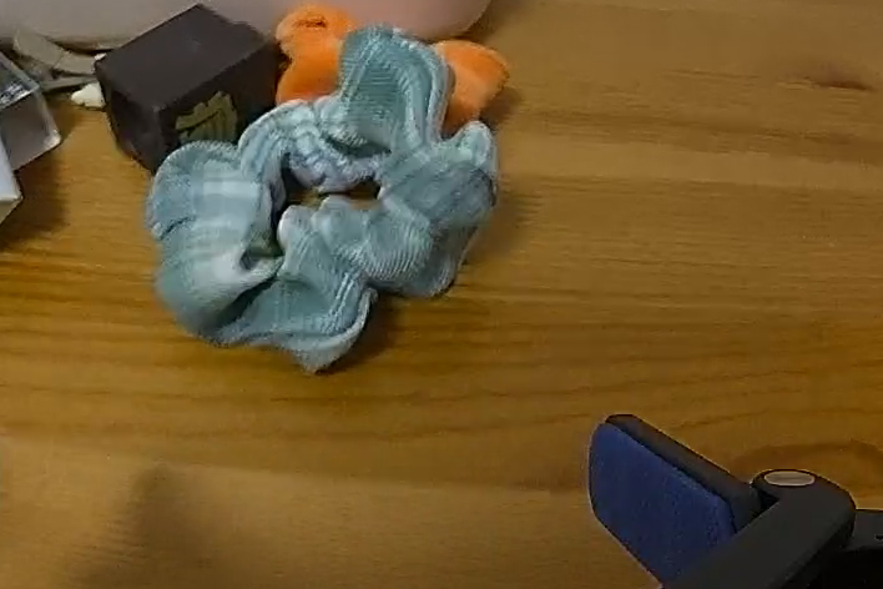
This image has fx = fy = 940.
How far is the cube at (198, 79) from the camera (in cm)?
26.2
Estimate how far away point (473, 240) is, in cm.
23.9
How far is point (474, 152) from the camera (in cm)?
20.5
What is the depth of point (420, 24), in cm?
27.9
